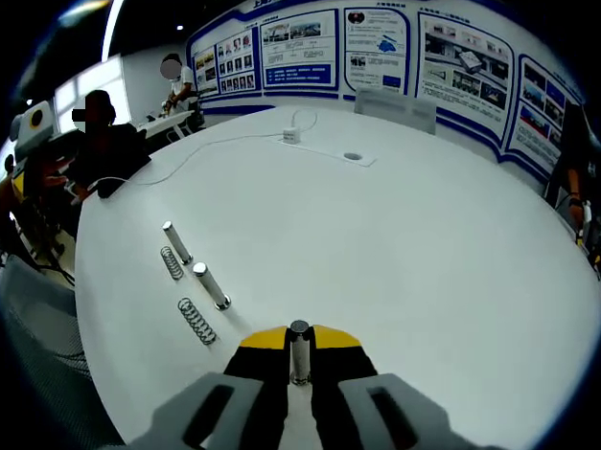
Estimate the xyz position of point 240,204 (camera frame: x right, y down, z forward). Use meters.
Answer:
(-0.092, -0.032, 0.298)

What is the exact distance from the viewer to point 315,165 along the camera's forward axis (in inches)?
15.52

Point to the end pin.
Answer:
(298, 354)

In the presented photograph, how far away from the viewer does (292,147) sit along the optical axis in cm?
47.5

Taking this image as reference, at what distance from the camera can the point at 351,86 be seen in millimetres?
1744

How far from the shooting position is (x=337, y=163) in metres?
0.401

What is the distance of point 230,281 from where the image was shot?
0.642 feet

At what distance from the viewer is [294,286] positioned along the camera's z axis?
19.1 cm

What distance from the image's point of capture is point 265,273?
0.668 ft

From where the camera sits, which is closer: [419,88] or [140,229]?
[140,229]

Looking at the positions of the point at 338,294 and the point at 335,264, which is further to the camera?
the point at 335,264

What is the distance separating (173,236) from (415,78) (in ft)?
7.005

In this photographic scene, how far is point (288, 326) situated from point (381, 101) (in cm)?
105.8

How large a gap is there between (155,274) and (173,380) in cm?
13.5

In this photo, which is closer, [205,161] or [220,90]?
[205,161]

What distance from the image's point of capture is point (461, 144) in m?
1.350

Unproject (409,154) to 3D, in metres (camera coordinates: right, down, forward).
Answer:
(0.293, -0.193, 0.465)

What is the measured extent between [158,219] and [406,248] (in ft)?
1.236
